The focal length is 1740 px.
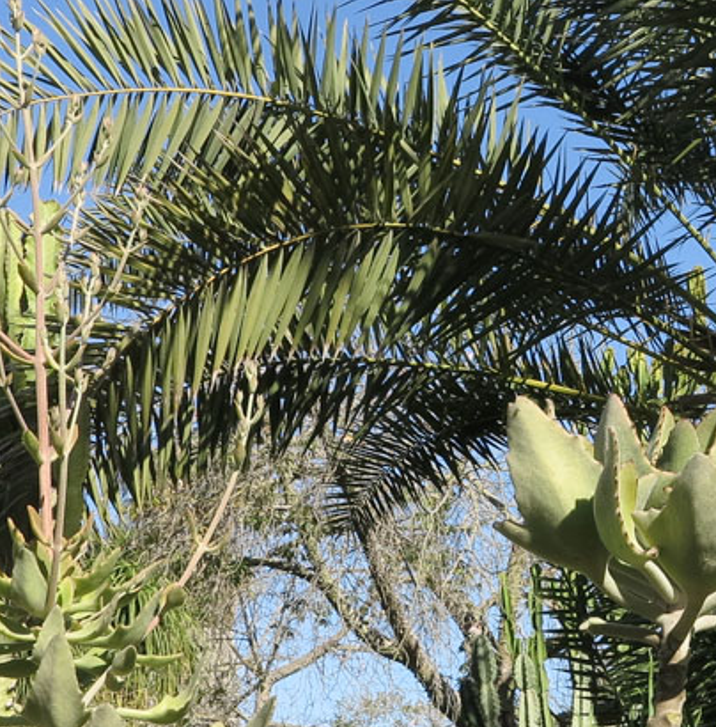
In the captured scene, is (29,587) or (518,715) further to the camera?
(518,715)

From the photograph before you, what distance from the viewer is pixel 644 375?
774cm

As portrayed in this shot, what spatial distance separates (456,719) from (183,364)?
781cm

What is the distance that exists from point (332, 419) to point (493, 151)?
1255mm

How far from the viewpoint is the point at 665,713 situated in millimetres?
3406

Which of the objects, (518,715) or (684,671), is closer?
(684,671)

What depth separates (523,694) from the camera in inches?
236

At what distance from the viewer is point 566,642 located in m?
6.51

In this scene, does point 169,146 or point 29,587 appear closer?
point 29,587

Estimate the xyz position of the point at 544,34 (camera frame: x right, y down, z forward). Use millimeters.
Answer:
(655, -1146, 6108)

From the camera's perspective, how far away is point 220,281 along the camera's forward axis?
618cm

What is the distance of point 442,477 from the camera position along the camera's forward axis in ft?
25.5

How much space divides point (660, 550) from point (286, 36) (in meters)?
3.39

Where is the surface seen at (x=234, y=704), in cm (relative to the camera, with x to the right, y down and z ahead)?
(-91, 253, 1293)

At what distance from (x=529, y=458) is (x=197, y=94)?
3.09 metres

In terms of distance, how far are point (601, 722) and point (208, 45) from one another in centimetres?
283

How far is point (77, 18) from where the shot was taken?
20.3 ft

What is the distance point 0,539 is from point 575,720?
2.70 metres

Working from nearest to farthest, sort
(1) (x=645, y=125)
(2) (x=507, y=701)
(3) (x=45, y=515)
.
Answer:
(3) (x=45, y=515), (1) (x=645, y=125), (2) (x=507, y=701)

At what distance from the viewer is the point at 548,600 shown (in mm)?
6801

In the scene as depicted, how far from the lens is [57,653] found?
4.46 m

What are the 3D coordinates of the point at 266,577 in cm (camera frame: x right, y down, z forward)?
(-76, 179, 1463)

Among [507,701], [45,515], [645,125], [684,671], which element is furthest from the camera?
[507,701]
